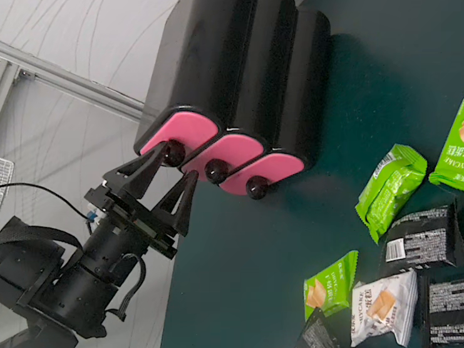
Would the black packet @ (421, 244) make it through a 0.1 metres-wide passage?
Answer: yes
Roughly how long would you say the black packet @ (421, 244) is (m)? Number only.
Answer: 0.064
